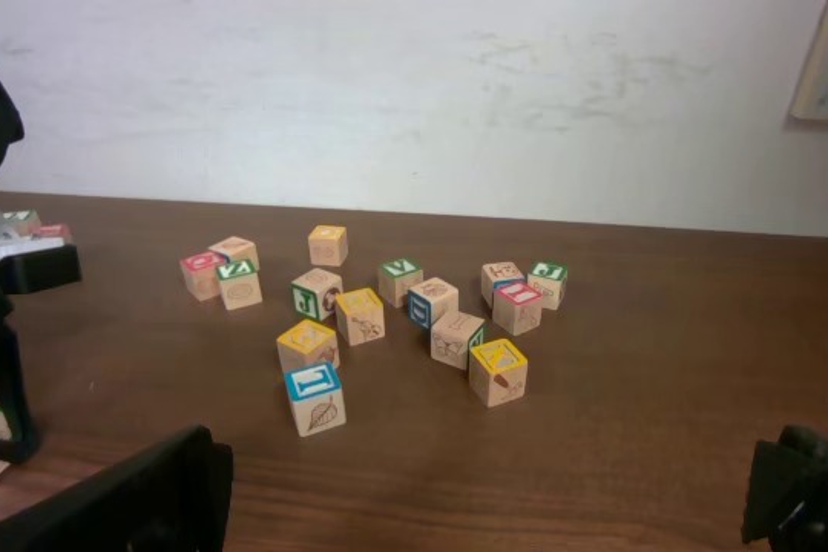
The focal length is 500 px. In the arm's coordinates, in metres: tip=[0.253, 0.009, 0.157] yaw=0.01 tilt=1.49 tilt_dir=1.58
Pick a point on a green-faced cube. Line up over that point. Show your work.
Green-faced cube: at (549, 275)
Spot straight below the gripper: below the image
Offset right in the image ≈ 0.075 m
Offset up in the image ≈ 0.317 m
Image right, in the arm's axes = (cos(yaw), sin(yaw)) = (cos(0.01), sin(0.01)) = (1.000, 0.010)
Image up, in the arm's axes = (-sin(yaw), cos(yaw)) = (-0.010, 1.000)
Move = offset right · image right + offset up · image up = 0.075 · (1.000, 0.010) + 0.317 · (-0.010, 1.000) = (0.072, 0.318) m
Target = tip + move = (0.253, 0.009) + (0.072, 0.318) = (0.325, 0.327) m
Distance to move = √(0.072² + 0.318²) = 0.326 m
Lined up to begin with (within 0.02 m)? 0.326 ≥ 0.02, so no
